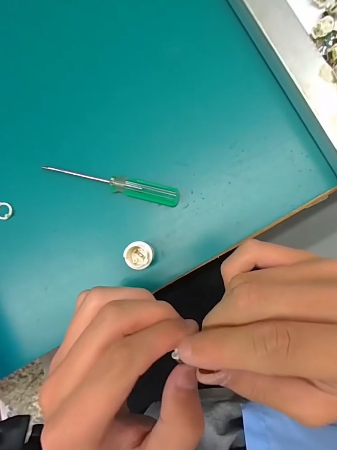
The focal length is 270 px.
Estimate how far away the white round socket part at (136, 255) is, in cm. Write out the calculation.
Endpoints: (122, 255), (154, 255)
Actual size: about 2.4 cm
Size in the image = 154 - 122 = 32 px
Depth = focal length * actual size / size in the image = 270 * 2.4 / 32 = 20.2 cm
